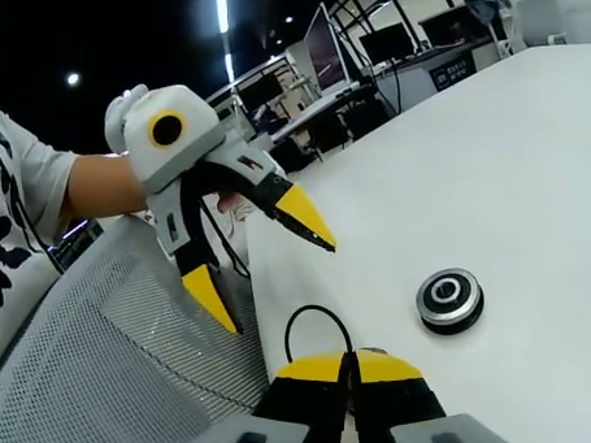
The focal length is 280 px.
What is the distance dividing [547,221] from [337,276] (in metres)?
0.20

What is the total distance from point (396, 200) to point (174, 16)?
11.842 feet

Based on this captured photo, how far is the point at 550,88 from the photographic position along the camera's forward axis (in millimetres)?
286

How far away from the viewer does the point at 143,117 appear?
0.16m

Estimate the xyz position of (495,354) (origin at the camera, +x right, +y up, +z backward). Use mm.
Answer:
(107, -75, -109)

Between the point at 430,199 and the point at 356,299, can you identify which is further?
the point at 430,199

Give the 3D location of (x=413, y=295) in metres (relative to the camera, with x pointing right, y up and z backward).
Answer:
(0.085, -0.055, -0.183)

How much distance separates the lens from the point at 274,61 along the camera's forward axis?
4234 mm

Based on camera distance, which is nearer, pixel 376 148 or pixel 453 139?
pixel 453 139

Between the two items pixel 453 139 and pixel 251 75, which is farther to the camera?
pixel 251 75

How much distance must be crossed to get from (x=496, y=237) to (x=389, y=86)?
7.248 feet

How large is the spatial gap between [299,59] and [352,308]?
16.472 ft

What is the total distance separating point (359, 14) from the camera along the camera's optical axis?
3.45 m

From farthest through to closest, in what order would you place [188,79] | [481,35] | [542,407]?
[188,79] → [481,35] → [542,407]

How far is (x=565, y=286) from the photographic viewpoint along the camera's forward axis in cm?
10.2

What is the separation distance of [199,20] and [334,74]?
3349 millimetres

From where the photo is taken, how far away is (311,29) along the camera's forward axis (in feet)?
2.32

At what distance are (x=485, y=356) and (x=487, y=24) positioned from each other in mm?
2432

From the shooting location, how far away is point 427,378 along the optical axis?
0.414 ft

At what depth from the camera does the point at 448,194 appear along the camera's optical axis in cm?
25.2

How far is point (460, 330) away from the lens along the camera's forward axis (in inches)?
5.24

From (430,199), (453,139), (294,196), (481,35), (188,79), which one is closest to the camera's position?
(294,196)

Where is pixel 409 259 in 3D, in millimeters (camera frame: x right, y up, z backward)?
(96, -32, -217)
